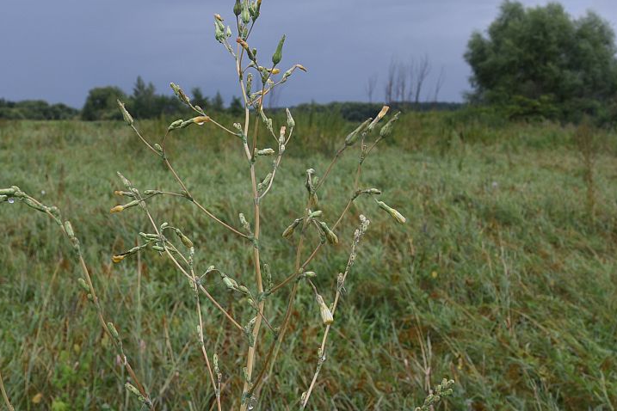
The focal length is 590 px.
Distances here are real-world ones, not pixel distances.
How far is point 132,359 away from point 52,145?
24.4ft

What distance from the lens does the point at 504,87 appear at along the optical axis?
35.3 m

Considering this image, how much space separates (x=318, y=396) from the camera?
2.06 metres

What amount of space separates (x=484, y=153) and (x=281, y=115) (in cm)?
296

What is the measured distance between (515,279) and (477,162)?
4590 mm

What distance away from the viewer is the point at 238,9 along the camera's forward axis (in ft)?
2.75

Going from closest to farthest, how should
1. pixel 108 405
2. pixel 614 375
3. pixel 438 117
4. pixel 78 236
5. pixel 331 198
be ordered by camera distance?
pixel 108 405
pixel 614 375
pixel 78 236
pixel 331 198
pixel 438 117

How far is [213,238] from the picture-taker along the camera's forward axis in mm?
3979

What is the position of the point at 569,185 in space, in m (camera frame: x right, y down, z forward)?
(2.54, -0.19, 6.11)

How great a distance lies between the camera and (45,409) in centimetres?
192

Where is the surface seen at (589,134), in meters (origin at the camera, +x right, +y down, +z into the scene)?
(4.16, -1.04, 9.39)

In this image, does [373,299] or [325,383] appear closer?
[325,383]

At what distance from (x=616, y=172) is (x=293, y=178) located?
3.77 metres

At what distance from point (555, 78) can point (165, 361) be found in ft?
118

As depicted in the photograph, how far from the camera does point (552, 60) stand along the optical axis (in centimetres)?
3549

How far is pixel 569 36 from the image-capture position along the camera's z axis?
3606cm

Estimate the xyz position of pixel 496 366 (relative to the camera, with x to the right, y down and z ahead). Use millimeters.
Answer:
(729, 634, 2371)

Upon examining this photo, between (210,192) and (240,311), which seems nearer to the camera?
(240,311)

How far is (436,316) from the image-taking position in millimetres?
2717

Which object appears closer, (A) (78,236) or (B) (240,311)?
(B) (240,311)

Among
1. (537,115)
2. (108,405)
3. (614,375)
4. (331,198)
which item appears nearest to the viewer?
(108,405)

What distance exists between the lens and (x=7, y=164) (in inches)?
259

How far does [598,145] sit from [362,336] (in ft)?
26.4
